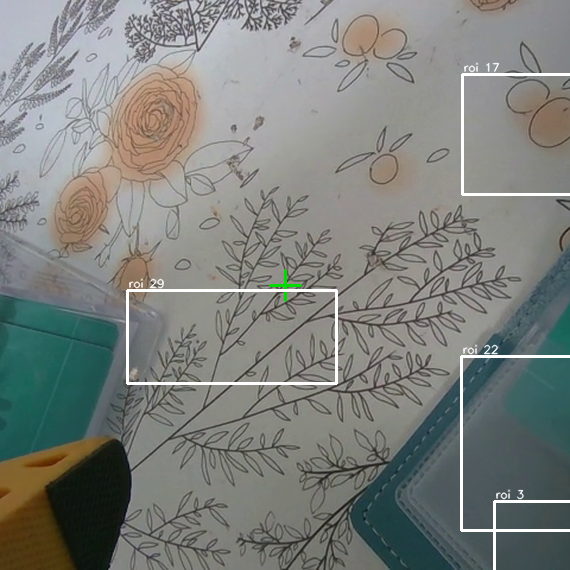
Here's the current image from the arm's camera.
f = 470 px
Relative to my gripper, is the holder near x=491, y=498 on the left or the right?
Right
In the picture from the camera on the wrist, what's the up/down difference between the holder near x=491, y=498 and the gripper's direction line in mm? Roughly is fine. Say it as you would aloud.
Down by fourteen millimetres
